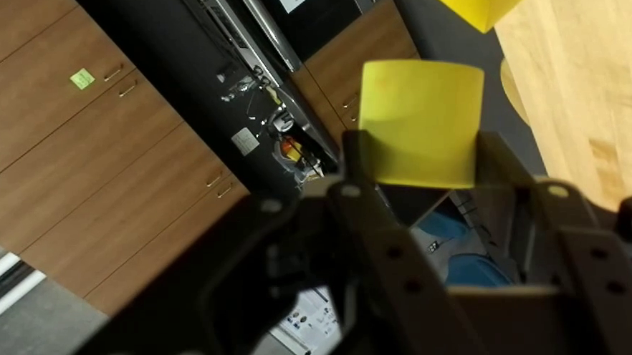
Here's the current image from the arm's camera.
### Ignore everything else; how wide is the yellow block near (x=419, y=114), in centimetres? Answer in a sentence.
Width-wise, the yellow block near (x=419, y=114) comes in at 3.6 centimetres.

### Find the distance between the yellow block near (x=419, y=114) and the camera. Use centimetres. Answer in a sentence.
From where the picture was taken, the yellow block near (x=419, y=114) is about 15.5 centimetres away.

